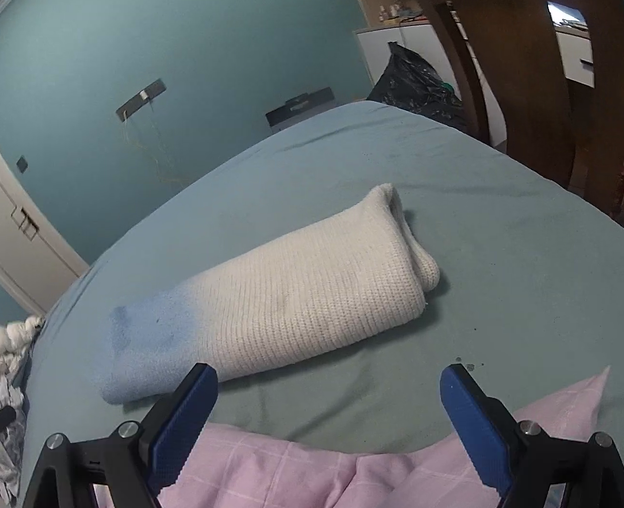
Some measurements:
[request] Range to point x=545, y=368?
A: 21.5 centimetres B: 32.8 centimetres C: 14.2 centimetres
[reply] A
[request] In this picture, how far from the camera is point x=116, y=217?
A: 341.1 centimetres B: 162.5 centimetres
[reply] B
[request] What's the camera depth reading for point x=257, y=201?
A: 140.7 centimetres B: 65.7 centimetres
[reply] B
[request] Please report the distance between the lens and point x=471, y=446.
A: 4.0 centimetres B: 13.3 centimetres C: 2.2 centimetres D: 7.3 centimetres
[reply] D
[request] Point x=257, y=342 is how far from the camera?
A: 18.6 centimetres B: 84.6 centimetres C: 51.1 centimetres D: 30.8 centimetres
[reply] D
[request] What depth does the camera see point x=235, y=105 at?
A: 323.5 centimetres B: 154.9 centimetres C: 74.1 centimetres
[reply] B
